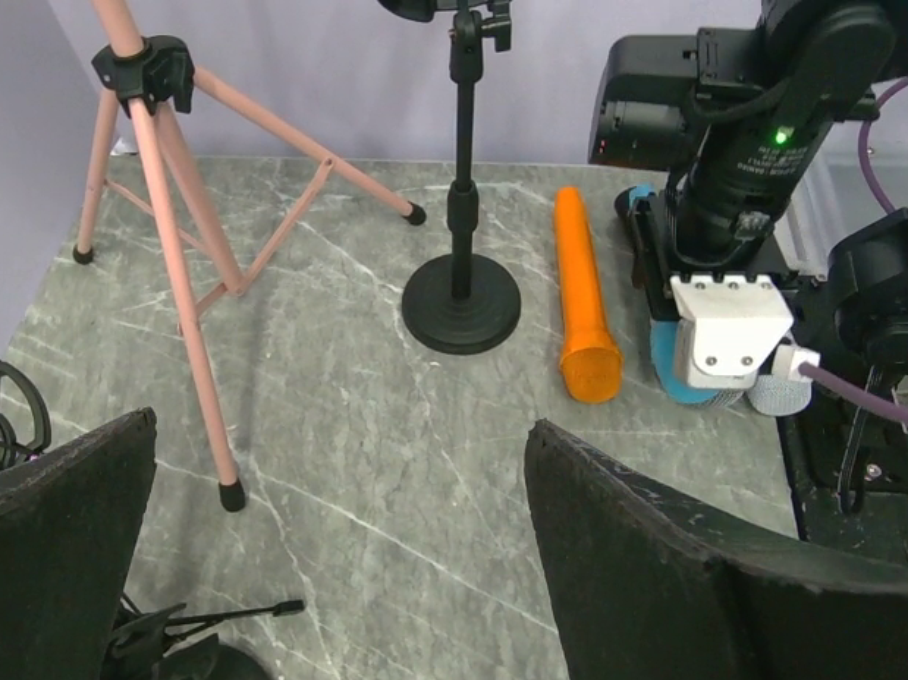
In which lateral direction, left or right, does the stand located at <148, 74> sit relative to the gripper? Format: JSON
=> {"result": "left"}
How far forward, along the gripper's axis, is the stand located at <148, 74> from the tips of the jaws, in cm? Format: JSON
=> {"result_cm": 29.7}
